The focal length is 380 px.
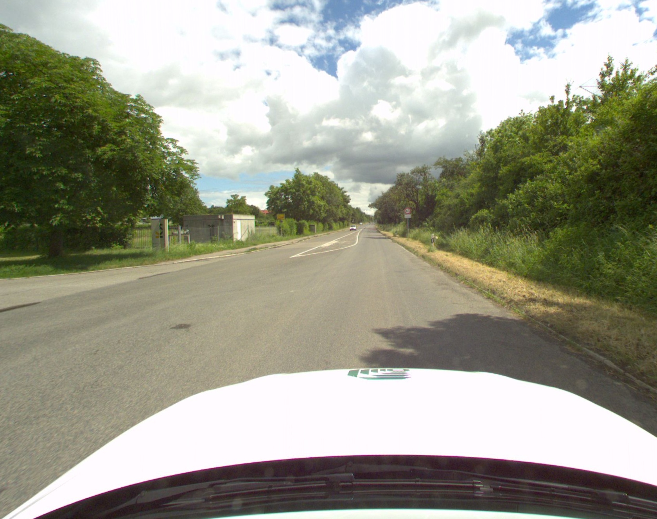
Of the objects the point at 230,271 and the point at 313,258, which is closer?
the point at 230,271

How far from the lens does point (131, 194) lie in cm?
1893

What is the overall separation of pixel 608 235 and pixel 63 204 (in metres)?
19.1

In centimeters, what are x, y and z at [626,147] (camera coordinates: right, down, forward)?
(822, -300, 929)

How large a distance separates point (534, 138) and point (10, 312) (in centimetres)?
2102

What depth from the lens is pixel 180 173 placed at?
1965cm

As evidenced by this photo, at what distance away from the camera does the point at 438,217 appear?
1437 inches

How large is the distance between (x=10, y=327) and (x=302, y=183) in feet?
170

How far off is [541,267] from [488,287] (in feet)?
8.30

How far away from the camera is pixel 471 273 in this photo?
1008 cm

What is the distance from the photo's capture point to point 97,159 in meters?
17.6

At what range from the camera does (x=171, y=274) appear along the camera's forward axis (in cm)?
1399

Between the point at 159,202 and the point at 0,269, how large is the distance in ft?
21.2

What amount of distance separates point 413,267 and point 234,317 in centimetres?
842

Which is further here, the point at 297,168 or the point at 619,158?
the point at 297,168

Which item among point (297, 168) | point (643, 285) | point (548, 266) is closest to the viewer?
point (643, 285)

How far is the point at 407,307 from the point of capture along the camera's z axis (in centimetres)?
699

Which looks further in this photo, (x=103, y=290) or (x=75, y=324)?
(x=103, y=290)

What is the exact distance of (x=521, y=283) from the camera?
8.77m

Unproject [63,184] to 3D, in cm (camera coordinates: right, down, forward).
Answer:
(-1053, -306, 1654)

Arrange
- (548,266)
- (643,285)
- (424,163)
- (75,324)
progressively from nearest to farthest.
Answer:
(643,285), (75,324), (548,266), (424,163)

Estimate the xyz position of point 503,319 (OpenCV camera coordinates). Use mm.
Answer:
(2805, 949, 5844)

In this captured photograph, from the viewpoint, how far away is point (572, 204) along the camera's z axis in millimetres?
10327
